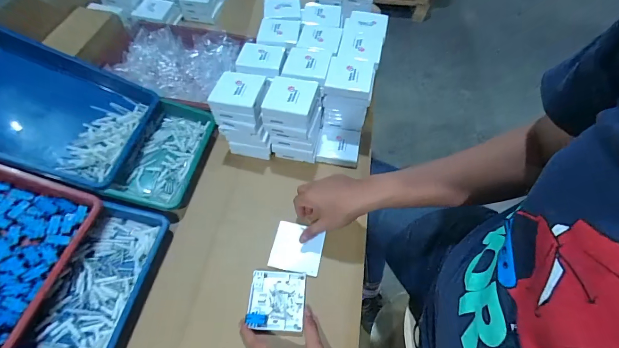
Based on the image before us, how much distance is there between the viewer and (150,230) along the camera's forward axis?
1.758 feet

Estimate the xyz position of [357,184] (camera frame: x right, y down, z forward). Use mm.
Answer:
(75, 16, 481)

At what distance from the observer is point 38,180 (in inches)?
18.76

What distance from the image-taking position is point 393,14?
2249 mm

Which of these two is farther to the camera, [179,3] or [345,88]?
[179,3]

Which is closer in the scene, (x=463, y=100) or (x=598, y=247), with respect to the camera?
(x=598, y=247)

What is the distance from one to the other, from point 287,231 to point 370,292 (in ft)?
1.729

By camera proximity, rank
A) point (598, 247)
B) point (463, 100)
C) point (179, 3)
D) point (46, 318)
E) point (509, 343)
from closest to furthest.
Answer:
point (598, 247) < point (509, 343) < point (46, 318) < point (179, 3) < point (463, 100)

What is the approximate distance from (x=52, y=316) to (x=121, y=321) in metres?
0.093

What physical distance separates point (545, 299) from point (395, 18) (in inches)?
96.24

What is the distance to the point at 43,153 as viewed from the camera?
522mm

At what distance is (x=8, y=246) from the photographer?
44.7cm

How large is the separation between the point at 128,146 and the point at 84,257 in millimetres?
212

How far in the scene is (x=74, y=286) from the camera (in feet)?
1.555

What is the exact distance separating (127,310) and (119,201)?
0.177 m

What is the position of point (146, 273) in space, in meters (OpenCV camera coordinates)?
(-0.268, 0.164, 0.510)

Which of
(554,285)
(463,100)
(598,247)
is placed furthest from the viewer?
(463,100)

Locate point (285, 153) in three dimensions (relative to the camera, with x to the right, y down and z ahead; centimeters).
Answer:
(-5.0, -4.3, 64.2)

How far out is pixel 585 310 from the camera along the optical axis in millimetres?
189

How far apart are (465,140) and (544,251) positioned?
1827 mm

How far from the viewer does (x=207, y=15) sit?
87.0 cm

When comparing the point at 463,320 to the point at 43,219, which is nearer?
the point at 463,320

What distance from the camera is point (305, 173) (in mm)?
637
